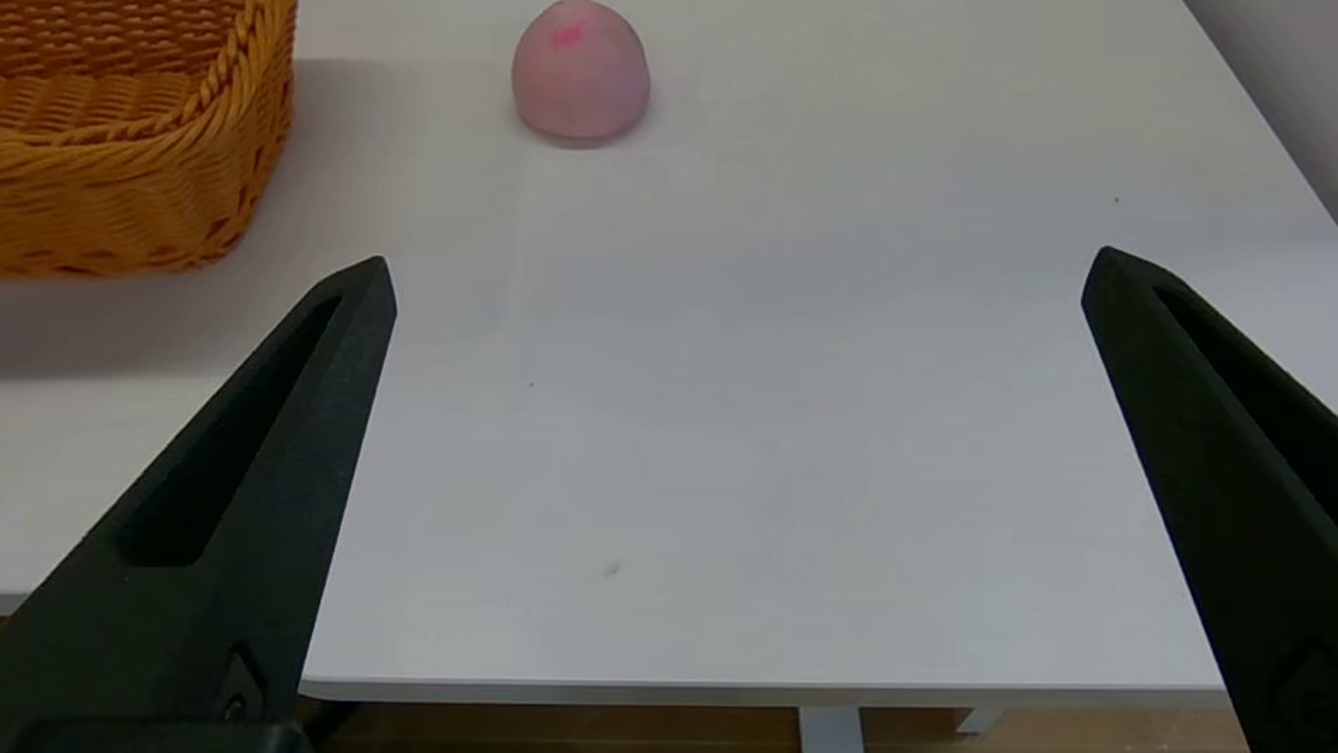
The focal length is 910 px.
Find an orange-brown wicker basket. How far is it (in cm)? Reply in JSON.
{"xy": [4, 76], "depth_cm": 44.1}
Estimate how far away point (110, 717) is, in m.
0.062
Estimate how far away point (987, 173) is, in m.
0.387
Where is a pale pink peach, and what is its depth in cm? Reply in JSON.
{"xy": [582, 69], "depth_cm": 38.2}
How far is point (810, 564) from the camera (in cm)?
27.1
